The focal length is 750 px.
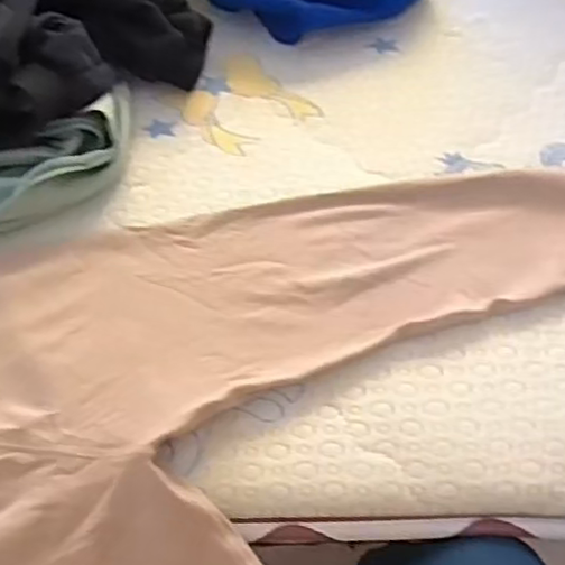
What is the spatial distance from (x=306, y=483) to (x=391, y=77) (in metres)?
0.375

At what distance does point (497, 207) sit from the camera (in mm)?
564

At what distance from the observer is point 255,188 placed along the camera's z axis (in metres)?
0.589

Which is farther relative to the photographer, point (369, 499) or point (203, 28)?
point (203, 28)

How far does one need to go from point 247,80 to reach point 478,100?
18.9cm

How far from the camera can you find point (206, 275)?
0.530 meters

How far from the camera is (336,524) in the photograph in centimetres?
44.2

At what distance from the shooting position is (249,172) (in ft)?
1.966

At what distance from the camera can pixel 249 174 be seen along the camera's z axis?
598 millimetres

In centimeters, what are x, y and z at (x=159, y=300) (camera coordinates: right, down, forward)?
(-8.5, 1.3, 51.4)

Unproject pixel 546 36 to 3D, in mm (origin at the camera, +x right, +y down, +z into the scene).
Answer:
(222, -206, 706)

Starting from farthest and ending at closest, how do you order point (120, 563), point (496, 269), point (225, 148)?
1. point (225, 148)
2. point (496, 269)
3. point (120, 563)

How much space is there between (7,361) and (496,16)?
52.2cm

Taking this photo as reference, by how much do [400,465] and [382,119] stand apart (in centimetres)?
29.9

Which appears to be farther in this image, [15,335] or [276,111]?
[276,111]

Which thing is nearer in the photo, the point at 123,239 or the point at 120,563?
the point at 120,563

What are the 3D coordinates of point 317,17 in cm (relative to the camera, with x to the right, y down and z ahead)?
(2.7, -21.9, 66.9)

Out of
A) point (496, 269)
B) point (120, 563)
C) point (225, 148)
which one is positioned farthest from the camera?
point (225, 148)

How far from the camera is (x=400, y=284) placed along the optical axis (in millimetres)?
526

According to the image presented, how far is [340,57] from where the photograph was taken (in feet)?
2.254

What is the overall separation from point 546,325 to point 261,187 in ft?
0.740

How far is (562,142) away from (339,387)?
0.918ft

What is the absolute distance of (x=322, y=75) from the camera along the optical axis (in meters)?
0.670
